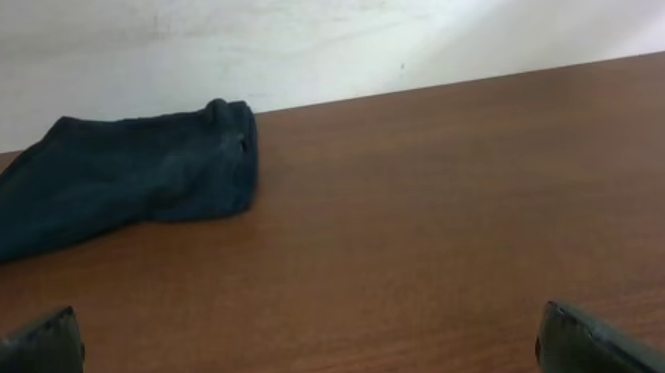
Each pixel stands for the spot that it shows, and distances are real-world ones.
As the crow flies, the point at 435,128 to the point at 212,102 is 26.3cm.
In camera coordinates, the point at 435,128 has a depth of 53.5cm.
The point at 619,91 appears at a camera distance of 55.5cm.
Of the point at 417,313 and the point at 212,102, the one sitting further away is the point at 212,102.
